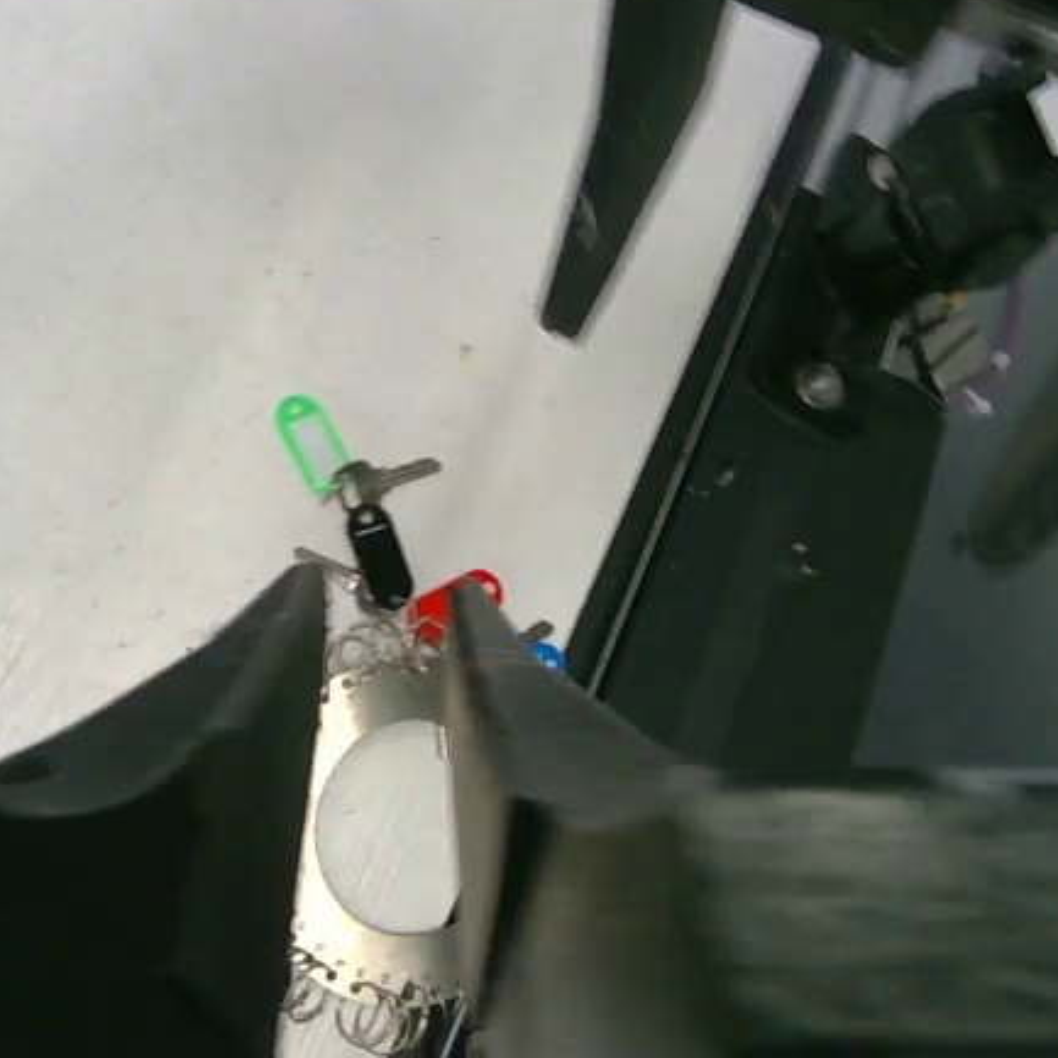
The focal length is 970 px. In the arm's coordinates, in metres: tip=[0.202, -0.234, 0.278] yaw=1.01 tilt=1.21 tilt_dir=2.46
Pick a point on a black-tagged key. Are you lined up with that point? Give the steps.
Black-tagged key: pixel (375, 538)
Where the gripper would land if lowered straight down: (214, 713)
Error right in the picture: about 0.064 m
Error up in the picture: about 0.077 m
Picture right, in the arm's axes = (cos(yaw), sin(yaw)) = (cos(1.01), sin(1.01)) = (0.532, 0.847)
Picture up, in the arm's axes = (-sin(yaw), cos(yaw)) = (-0.847, 0.532)
Move = error right * picture right + error up * picture up = 0.064 * (0.532, 0.847) + 0.077 * (-0.847, 0.532) = (-0.031, 0.095) m
New position = tip + move = (0.202, -0.234) + (-0.031, 0.095) = (0.171, -0.139) m
Distance to move = sqrt((-0.031)^2 + 0.095^2) = 0.100 m
Lined up (within 0.02 m)? 0.100 >= 0.02, so no
